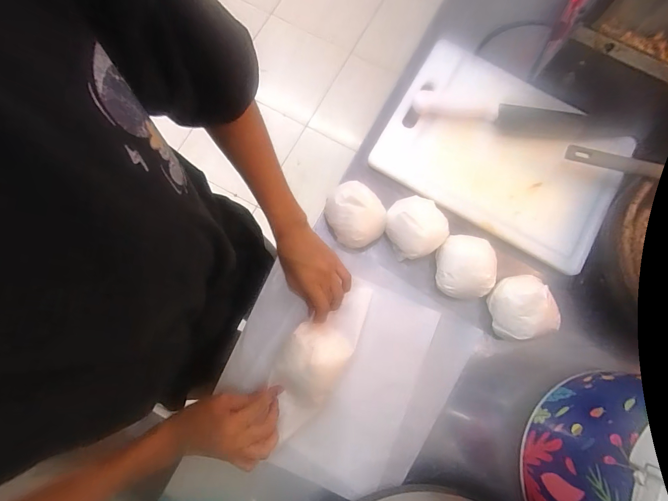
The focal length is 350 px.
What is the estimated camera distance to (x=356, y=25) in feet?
4.99

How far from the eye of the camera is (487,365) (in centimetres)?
52.8

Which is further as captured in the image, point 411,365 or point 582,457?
point 411,365

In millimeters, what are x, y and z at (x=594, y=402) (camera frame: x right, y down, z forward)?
(287, 167, 387)

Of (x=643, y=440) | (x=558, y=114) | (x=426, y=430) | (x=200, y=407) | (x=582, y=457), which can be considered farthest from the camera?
(x=558, y=114)

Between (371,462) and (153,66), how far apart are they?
0.48m

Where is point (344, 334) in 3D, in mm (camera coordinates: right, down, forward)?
(14, 114, 478)

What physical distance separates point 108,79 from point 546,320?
1.657 feet

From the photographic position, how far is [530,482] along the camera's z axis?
0.41m

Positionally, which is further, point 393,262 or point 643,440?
point 393,262

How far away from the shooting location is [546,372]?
0.50 meters

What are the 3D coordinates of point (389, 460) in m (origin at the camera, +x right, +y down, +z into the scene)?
(0.072, 0.271, 0.453)

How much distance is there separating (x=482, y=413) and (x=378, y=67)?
138.6 cm

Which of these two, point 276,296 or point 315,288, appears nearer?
point 315,288

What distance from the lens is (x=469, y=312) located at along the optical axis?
50.1 centimetres

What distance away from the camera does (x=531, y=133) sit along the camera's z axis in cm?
52.3

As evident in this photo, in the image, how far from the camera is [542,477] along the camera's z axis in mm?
391

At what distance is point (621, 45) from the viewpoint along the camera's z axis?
435 mm

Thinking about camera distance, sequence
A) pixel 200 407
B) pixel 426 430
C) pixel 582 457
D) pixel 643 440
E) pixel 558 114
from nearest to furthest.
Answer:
1. pixel 643 440
2. pixel 582 457
3. pixel 200 407
4. pixel 426 430
5. pixel 558 114

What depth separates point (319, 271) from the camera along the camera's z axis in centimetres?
43.0

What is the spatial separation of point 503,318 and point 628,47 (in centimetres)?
36.8

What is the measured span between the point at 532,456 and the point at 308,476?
0.902 ft

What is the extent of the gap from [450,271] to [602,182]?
0.860 ft
